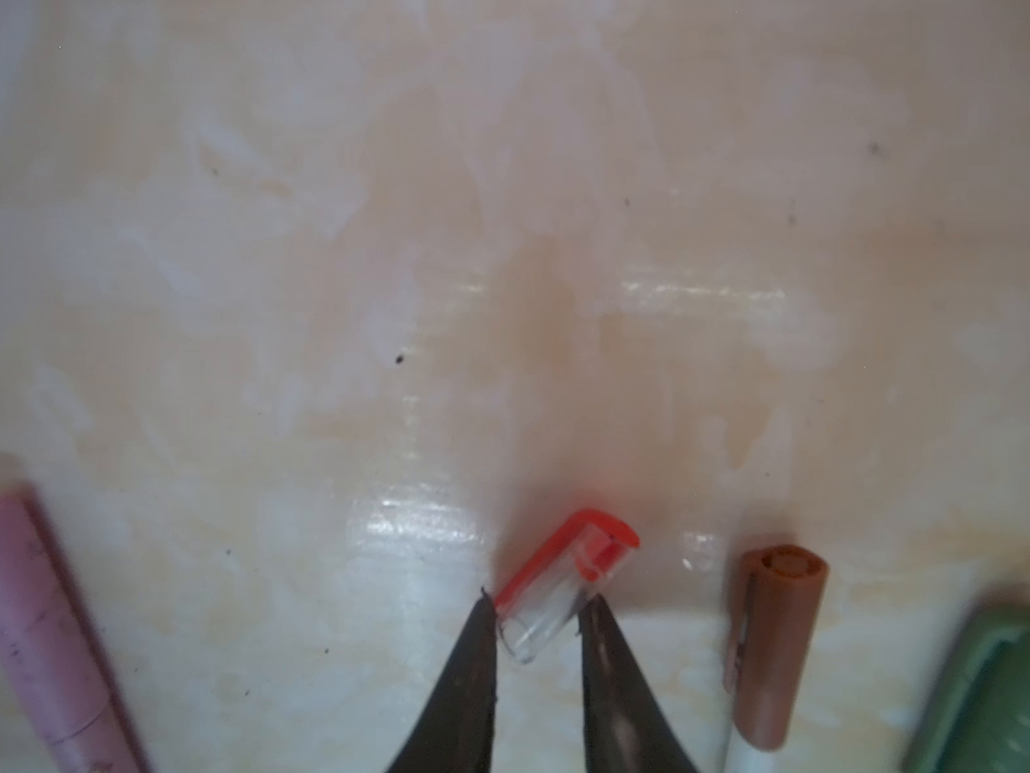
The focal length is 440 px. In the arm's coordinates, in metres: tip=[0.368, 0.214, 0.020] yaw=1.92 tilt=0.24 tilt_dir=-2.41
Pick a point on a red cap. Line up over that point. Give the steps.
Red cap: pixel (566, 581)
Where the gripper would land: (533, 618)
Offset right in the image ≈ 0.007 m
Offset up in the image ≈ 0.011 m
Image right, in the arm's axes = (cos(yaw), sin(yaw)) = (cos(1.92), sin(1.92)) = (-0.342, 0.940)
Image up, in the arm's axes = (-sin(yaw), cos(yaw)) = (-0.940, -0.342)
Move = offset right × image right + offset up × image up = 0.007 × (-0.342, 0.940) + 0.011 × (-0.940, -0.342) = (-0.013, 0.003) m
New position = tip + move = (0.368, 0.214) + (-0.013, 0.003) = (0.355, 0.217) m
Distance to move = √((-0.013)² + 0.003²) = 0.013 m
Lined up to begin with (within 0.02 m)? 0.013 < 0.02, so yes
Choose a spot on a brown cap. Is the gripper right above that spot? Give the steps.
Brown cap: pixel (779, 640)
Where the gripper would land: (533, 618)
Offset right in the image ≈ 0.050 m
Offset up in the image ≈ 0.002 m
Image right, in the arm's axes = (cos(yaw), sin(yaw)) = (cos(1.92), sin(1.92)) = (-0.342, 0.940)
Image up, in the arm's axes = (-sin(yaw), cos(yaw)) = (-0.940, -0.342)
Move = offset right × image right + offset up × image up = 0.050 × (-0.342, 0.940) + 0.002 × (-0.940, -0.342) = (-0.019, 0.046) m
New position = tip + move = (0.368, 0.214) + (-0.019, 0.046) = (0.349, 0.260) m
Distance to move = √((-0.019)² + 0.046²) = 0.050 m
Lined up (within 0.02 m)? 0.050 ≥ 0.02, so no
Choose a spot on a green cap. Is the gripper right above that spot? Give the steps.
Green cap: pixel (1014, 687)
Where the gripper would land: (533, 618)
Offset right in the image ≈ 0.097 m
Offset up in the image ≈ -0.006 m
Image right, in the arm's axes = (cos(yaw), sin(yaw)) = (cos(1.92), sin(1.92)) = (-0.342, 0.940)
Image up, in the arm's axes = (-sin(yaw), cos(yaw)) = (-0.940, -0.342)
Move = offset right × image right + offset up × image up = 0.097 × (-0.342, 0.940) + (-0.006) × (-0.940, -0.342) = (-0.028, 0.093) m
New position = tip + move = (0.368, 0.214) + (-0.028, 0.093) = (0.340, 0.307) m
Distance to move = √((-0.028)² + 0.093²) = 0.097 m
Lined up (within 0.02 m)? 0.097 ≥ 0.02, so no
